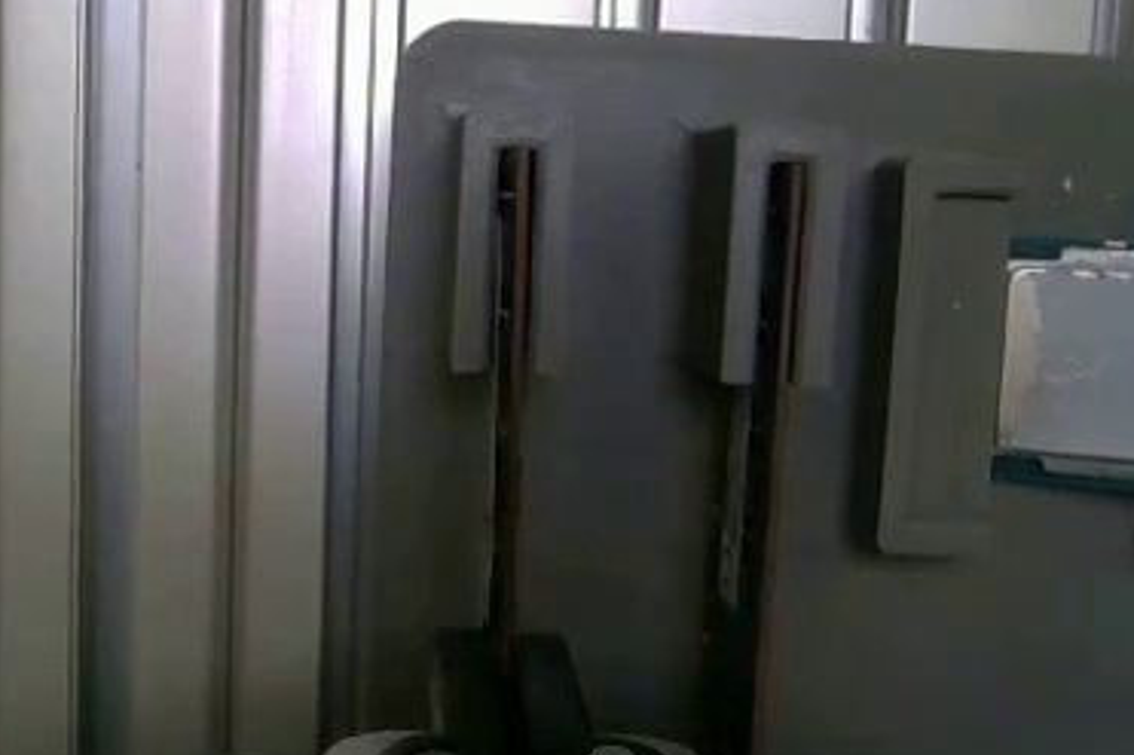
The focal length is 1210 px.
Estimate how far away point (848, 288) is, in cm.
17.8
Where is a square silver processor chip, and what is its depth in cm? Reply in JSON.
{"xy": [1120, 368], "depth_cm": 17.4}
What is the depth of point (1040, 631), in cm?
18.6
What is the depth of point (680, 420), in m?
0.181
